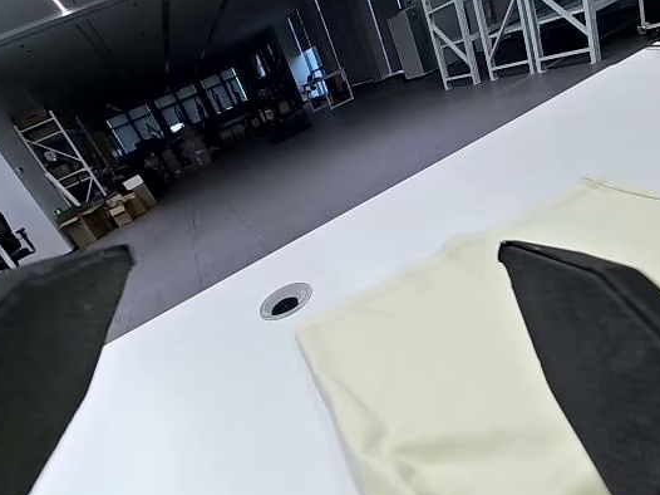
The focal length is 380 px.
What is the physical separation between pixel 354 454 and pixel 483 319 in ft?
0.406

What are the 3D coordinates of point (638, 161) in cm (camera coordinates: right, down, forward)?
(29.2, -8.2, 35.1)

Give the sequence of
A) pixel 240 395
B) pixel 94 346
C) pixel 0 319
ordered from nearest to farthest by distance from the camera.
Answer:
pixel 0 319 → pixel 94 346 → pixel 240 395

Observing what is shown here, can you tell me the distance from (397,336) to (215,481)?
0.149m

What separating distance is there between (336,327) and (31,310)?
26.2cm

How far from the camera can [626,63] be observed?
608mm

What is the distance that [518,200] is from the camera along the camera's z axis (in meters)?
0.373

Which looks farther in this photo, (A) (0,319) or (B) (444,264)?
(B) (444,264)

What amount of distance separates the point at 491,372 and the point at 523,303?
0.160 metres

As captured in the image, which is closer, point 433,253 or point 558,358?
point 558,358

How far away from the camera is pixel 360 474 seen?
0.672ft

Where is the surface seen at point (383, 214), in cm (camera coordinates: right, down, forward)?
(6.6, -4.1, 46.3)

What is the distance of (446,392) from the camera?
0.226m

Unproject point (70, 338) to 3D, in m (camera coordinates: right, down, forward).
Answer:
(-0.050, 0.018, 0.075)

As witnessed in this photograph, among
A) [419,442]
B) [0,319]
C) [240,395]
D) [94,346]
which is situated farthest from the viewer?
[240,395]

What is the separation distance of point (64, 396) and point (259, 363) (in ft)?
0.822

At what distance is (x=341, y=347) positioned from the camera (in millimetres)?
293

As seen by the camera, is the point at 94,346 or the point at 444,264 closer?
the point at 94,346

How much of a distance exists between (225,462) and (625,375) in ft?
0.812

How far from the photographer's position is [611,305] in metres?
0.059

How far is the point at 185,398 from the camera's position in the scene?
1.017 ft

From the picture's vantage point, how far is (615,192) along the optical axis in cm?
32.5

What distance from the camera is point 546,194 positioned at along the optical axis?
1.196ft
